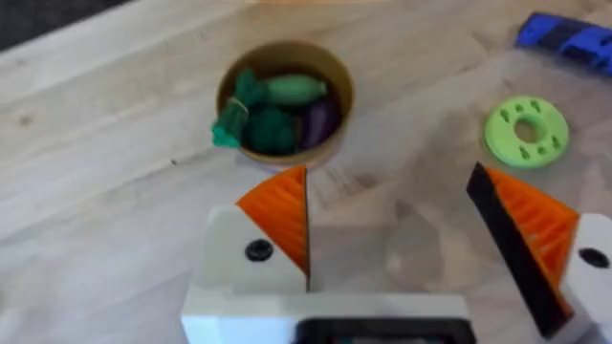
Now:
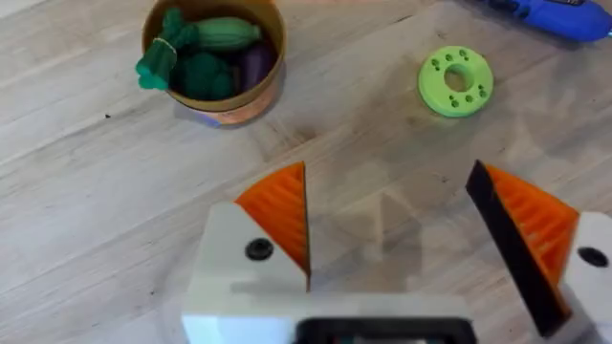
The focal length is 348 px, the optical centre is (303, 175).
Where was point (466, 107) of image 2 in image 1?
[537, 159]
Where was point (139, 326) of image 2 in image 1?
out of view
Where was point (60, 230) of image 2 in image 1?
[124, 273]
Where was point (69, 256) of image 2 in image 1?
[130, 300]
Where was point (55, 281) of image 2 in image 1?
[117, 325]
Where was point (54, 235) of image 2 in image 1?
[118, 278]
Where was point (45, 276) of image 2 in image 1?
[107, 319]
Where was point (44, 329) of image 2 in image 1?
out of view
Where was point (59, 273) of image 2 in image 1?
[121, 317]
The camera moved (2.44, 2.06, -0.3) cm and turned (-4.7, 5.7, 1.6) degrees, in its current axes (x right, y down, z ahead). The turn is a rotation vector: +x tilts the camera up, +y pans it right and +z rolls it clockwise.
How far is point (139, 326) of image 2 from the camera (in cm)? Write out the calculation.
Match in image 1: out of view, so can't triangulate
Estimated depth ≈ 30.4 cm
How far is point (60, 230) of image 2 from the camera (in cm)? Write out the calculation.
Match in image 1: (124, 273)
Lens distortion: small
Without the rotation = (124, 273) rotated by (4.7, -5.7, -1.6) degrees = (85, 253)
Disparity in x = 85 − 60 = 25 px
Pixels from centre = 85 − 303 = -218 px
Depth = (focal length × move right − pixels from centre × move ahead) / disparity = (348 × 2.44 − (-218) × (-0.3)) / 25 = (849.12 − 65.4) / 25 = 783.72 / 25 = 31.3 cm
